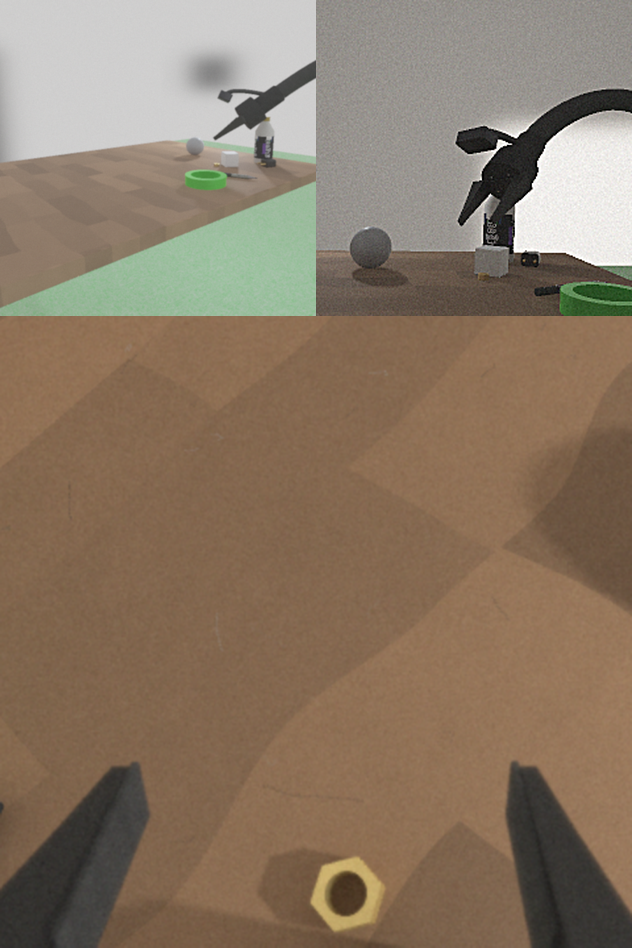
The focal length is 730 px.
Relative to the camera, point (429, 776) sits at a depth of 20 centimeters.
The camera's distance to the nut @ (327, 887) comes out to 19 centimeters.
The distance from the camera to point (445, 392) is 25 centimeters.
